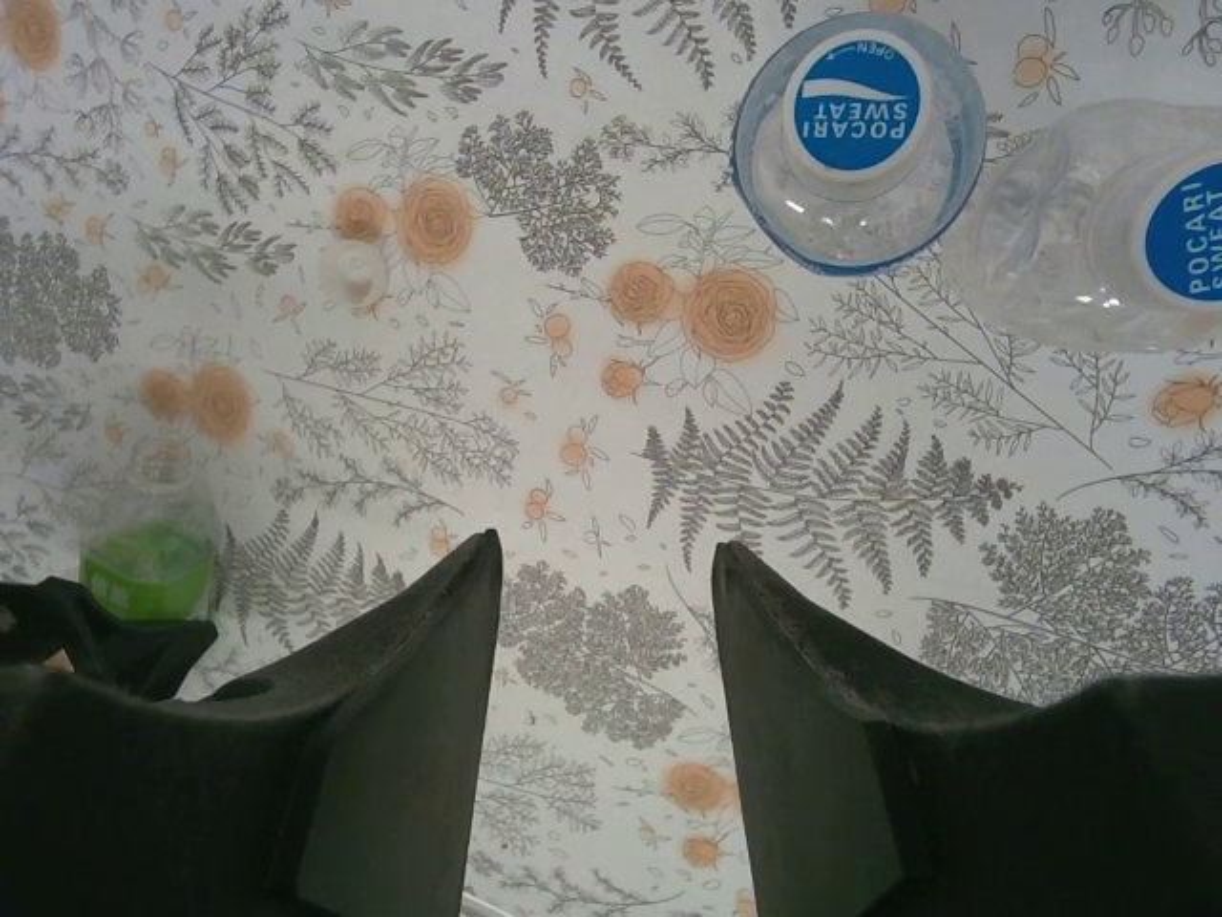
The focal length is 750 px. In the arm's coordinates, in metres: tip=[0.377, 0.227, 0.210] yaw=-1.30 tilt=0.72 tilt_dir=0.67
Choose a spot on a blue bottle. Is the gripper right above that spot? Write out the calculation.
Blue bottle: at (860, 115)
Where the gripper would land: (756, 409)
Offset right in the picture: about 0.041 m
Offset up in the picture: about 0.085 m
Picture right, in the arm's axes = (cos(yaw), sin(yaw)) = (cos(-1.30), sin(-1.30)) = (0.267, -0.964)
Picture up, in the arm's axes = (-sin(yaw), cos(yaw)) = (0.964, 0.267)
Move = offset right * picture right + offset up * picture up = 0.041 * (0.267, -0.964) + 0.085 * (0.964, 0.267) = (0.093, -0.017) m
Target = tip + move = (0.377, 0.227) + (0.093, -0.017) = (0.470, 0.210) m
Length of the move = sqrt(0.093^2 + (-0.017)^2) = 0.095 m
Lined up (within 0.02 m)? 0.095 >= 0.02, so no
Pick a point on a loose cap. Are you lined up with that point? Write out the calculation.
Loose cap: at (356, 274)
Where the gripper would land: (756, 409)
Offset right in the picture: about -0.201 m
Offset up in the picture: about 0.058 m
Picture right, in the arm's axes = (cos(yaw), sin(yaw)) = (cos(-1.30), sin(-1.30)) = (0.267, -0.964)
Picture up, in the arm's axes = (-sin(yaw), cos(yaw)) = (0.964, 0.267)
Move = offset right * picture right + offset up * picture up = -0.201 * (0.267, -0.964) + 0.058 * (0.964, 0.267) = (0.002, 0.209) m
Target = tip + move = (0.377, 0.227) + (0.002, 0.209) = (0.379, 0.436) m
Length of the move = sqrt(0.002^2 + 0.209^2) = 0.209 m
Lined up (within 0.02 m)? 0.209 >= 0.02, so no
